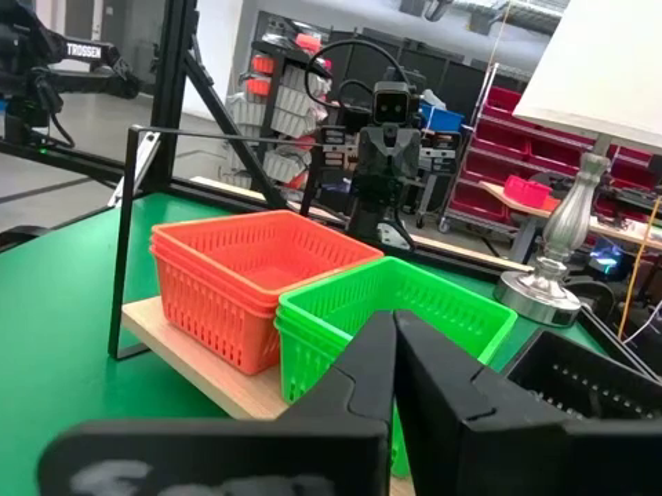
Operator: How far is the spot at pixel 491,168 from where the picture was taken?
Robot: 3721mm
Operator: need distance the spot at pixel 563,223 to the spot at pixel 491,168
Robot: 3328mm
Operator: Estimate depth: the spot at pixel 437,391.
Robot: 68mm
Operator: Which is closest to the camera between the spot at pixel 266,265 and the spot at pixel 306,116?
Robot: The spot at pixel 266,265
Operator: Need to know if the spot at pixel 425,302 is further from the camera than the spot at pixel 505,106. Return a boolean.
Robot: False
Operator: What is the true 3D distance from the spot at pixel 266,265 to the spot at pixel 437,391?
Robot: 342mm
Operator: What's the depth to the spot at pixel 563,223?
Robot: 617mm
